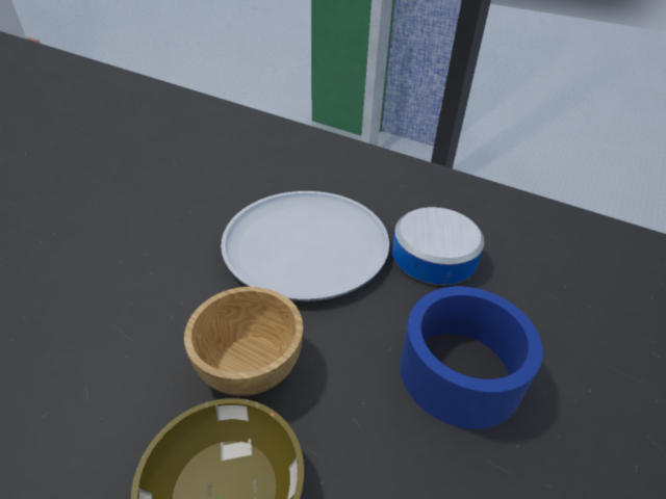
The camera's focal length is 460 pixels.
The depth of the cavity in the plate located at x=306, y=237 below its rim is 1.1 cm.
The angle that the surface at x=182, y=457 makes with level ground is 50 deg.
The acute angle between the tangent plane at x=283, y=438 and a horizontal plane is 66 deg.
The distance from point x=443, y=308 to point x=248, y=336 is 16.0 cm.
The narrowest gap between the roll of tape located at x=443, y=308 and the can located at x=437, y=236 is 4.5 cm.
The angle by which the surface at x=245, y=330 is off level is 52 deg.
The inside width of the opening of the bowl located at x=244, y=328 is 7.4 cm.
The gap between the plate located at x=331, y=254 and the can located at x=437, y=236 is 0.4 cm.
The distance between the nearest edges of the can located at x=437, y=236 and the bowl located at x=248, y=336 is 12.9 cm.
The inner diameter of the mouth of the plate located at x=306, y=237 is 15.9 cm.
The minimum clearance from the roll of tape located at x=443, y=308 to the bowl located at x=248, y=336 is 7.6 cm.
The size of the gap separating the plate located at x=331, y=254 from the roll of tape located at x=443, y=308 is 6.3 cm.
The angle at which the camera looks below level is 41 deg.
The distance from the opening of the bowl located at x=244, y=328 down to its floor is 4.0 cm.
